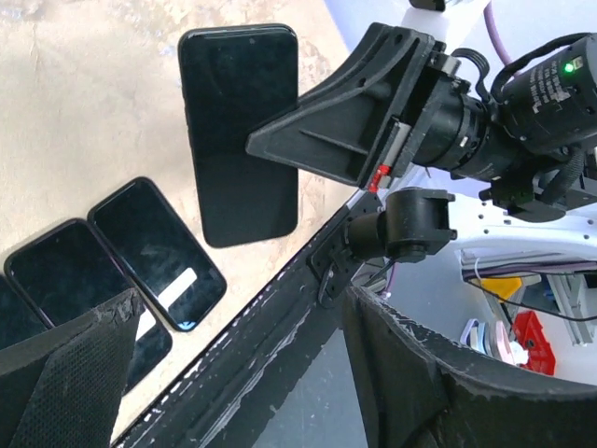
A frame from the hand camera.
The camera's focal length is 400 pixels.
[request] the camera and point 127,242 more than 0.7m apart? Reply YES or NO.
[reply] NO.
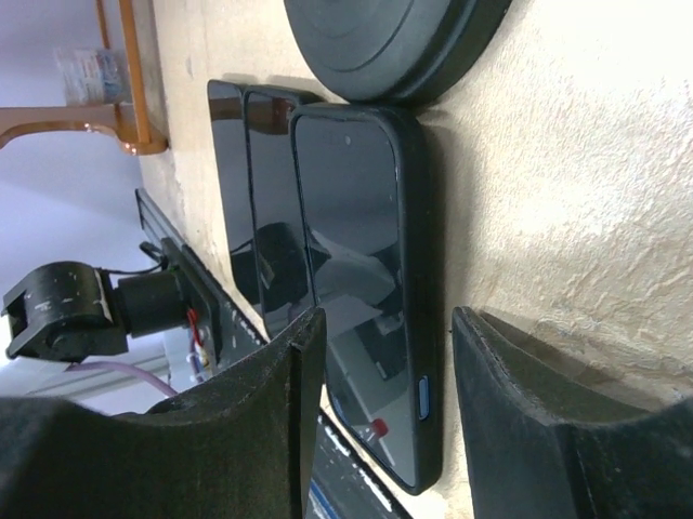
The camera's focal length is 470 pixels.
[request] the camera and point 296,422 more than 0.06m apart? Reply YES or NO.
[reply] YES.
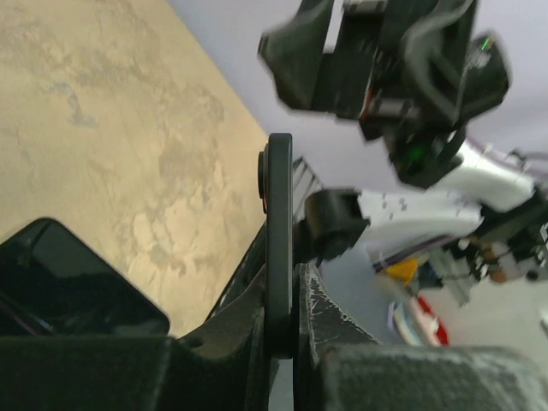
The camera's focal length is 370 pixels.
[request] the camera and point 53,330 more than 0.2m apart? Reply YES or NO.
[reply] YES.
